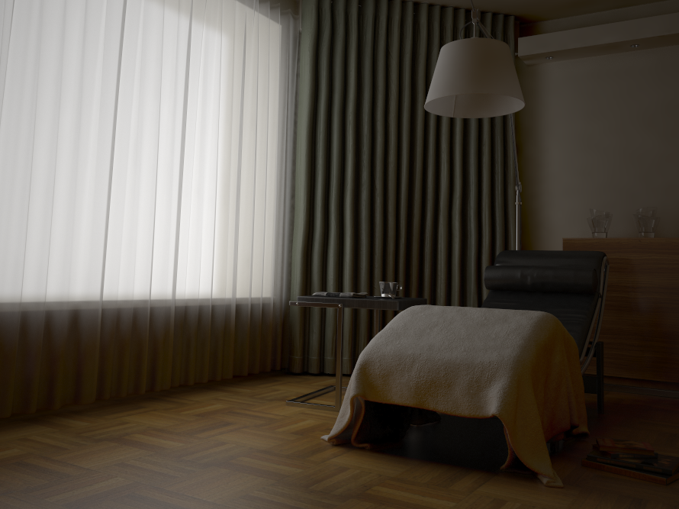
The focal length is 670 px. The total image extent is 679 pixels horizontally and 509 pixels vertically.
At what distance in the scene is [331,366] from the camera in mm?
4210

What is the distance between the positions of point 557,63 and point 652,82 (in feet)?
2.11

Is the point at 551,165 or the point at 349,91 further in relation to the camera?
the point at 551,165

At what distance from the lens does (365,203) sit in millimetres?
4304

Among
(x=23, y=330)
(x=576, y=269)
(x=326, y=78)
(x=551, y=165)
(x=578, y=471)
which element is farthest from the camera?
(x=551, y=165)

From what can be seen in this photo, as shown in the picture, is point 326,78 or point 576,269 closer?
point 576,269

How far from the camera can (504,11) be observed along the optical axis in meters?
4.57

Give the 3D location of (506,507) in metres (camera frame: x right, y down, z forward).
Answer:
(0.46, 0.70, 1.93)

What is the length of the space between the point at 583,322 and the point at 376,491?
166cm

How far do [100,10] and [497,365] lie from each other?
2302 mm

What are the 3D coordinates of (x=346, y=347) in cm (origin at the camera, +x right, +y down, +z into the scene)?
(4, 57, 422)

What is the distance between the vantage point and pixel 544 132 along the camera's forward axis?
4706 mm

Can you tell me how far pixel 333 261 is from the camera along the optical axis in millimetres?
4246

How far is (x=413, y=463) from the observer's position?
7.68ft

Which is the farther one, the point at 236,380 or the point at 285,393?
the point at 236,380

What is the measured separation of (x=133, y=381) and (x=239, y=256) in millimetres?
975

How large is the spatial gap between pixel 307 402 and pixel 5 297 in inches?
57.7

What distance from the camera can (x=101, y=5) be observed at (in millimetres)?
2993

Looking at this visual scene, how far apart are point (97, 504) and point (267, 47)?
2939 millimetres

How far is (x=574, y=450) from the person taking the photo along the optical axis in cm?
259

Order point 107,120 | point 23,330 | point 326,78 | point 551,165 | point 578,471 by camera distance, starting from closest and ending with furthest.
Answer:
point 578,471 < point 23,330 < point 107,120 < point 326,78 < point 551,165

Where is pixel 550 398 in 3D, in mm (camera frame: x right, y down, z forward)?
(762, 519, 2487)

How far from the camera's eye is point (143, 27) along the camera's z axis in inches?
126
